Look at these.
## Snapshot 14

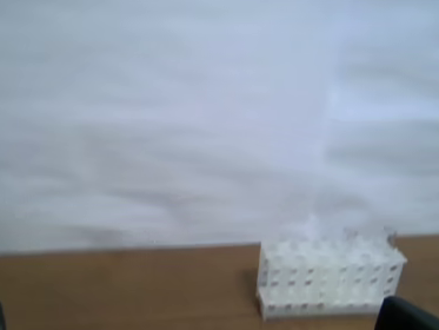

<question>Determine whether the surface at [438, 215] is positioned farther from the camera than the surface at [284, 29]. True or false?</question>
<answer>true</answer>
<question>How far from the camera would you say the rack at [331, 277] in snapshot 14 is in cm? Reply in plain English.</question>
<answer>It's roughly 50.0 cm from the lens.</answer>
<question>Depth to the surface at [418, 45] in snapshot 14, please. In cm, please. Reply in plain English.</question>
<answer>About 58.9 cm.</answer>
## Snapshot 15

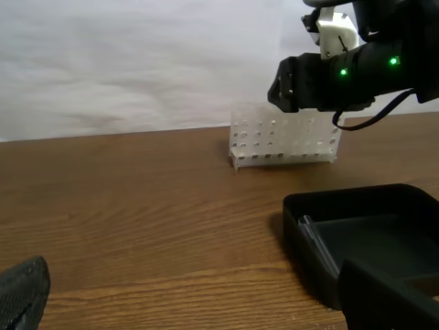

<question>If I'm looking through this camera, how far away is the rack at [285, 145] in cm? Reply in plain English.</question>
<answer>Close to 50.2 cm.</answer>
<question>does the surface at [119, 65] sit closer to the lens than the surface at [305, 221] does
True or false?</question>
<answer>false</answer>
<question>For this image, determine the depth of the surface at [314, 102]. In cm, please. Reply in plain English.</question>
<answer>Roughly 36.8 cm.</answer>
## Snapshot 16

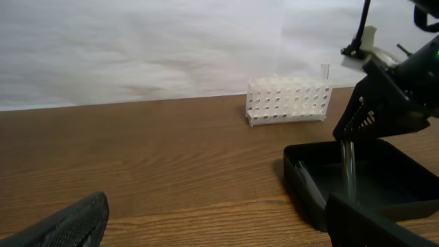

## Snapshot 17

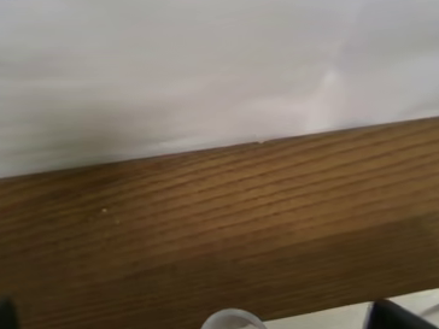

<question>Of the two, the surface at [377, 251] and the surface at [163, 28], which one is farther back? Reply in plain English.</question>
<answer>The farther one is the surface at [377, 251].</answer>
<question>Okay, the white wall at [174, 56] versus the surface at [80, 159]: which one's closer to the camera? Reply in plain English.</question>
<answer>The white wall at [174, 56] is closest.</answer>
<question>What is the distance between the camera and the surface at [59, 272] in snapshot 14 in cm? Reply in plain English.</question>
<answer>About 57.1 cm from the camera.</answer>
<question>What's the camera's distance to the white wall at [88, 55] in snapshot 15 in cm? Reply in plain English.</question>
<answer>The camera is 52.1 cm from the white wall at [88, 55] in snapshot 15.</answer>
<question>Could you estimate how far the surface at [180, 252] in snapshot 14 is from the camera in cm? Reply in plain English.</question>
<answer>Around 63.6 cm.</answer>
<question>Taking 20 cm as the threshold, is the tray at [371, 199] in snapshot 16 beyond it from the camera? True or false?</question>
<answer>true</answer>
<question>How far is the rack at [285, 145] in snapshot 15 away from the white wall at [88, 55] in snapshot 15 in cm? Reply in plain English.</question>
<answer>Looks like 38.6 cm.</answer>
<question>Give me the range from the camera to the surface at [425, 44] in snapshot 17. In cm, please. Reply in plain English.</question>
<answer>The surface at [425, 44] in snapshot 17 sits about 25.7 cm away.</answer>
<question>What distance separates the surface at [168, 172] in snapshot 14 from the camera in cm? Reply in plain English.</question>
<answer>Its depth is about 60.3 cm.</answer>
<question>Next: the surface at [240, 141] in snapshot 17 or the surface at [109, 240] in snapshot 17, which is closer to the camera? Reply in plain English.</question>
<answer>That would be the surface at [109, 240] in snapshot 17.</answer>
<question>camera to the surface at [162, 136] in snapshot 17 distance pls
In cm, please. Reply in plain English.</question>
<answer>Close to 26.4 cm.</answer>
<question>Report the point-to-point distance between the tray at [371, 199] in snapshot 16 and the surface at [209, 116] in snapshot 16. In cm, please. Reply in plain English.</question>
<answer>About 35.0 cm apart.</answer>
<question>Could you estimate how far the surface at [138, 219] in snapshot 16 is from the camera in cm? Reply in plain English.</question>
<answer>Roughly 28.9 cm from the viewpoint.</answer>
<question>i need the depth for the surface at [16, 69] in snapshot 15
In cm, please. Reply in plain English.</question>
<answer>Its depth is about 50.1 cm.</answer>
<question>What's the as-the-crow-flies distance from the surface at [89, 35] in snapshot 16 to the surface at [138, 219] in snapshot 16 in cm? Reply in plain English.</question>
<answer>roughly 44.8 cm</answer>
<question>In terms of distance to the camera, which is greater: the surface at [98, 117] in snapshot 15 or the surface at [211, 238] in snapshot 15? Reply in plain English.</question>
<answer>Probably the surface at [98, 117] in snapshot 15.</answer>
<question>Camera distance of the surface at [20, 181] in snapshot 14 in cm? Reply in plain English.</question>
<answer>Somewhere near 56.6 cm.</answer>
